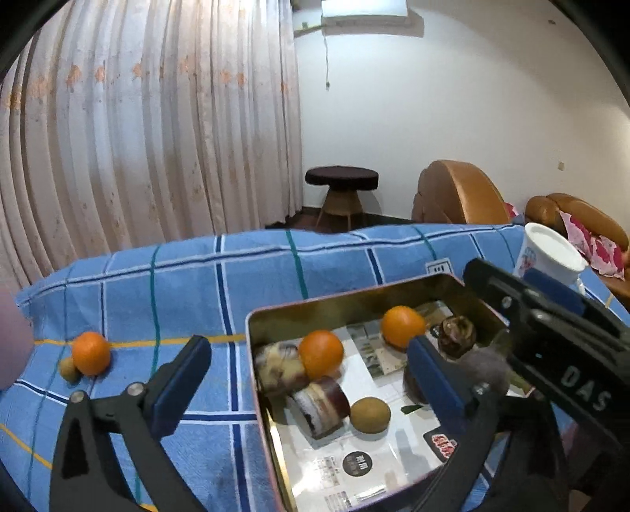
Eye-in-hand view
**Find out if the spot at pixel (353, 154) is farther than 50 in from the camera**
yep

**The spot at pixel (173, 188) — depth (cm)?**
approximately 104.8 cm

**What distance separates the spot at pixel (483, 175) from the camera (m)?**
approximately 0.989 m

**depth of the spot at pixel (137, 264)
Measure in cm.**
approximately 22.4 cm

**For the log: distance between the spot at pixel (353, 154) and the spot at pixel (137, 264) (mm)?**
approximately 2356 mm

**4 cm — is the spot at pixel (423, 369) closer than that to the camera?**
nope

